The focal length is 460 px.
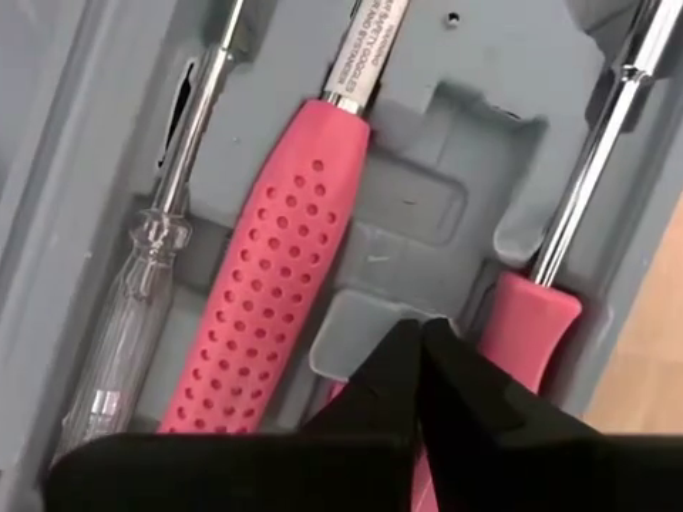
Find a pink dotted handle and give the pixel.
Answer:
(275, 278)

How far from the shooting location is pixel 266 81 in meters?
0.10

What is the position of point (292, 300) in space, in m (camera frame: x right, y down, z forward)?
(-0.011, 0.010, 0.105)

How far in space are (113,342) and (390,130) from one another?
80mm

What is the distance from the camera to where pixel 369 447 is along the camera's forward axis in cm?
3.4

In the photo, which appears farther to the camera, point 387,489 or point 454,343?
point 454,343

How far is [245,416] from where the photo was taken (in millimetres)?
107

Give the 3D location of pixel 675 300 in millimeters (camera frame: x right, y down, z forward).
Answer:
(90, 12, 118)

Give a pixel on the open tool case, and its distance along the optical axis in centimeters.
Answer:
(41, 187), 9.7 centimeters

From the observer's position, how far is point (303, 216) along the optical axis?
10.1 centimetres

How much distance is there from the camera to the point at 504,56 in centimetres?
10.2

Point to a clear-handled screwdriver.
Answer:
(141, 305)

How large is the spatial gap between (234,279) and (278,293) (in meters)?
0.01

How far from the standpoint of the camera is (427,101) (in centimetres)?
10.3

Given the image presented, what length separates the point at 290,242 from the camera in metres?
0.10

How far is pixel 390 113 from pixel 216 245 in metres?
0.05

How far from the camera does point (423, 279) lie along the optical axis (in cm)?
11.2

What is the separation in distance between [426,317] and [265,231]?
42mm
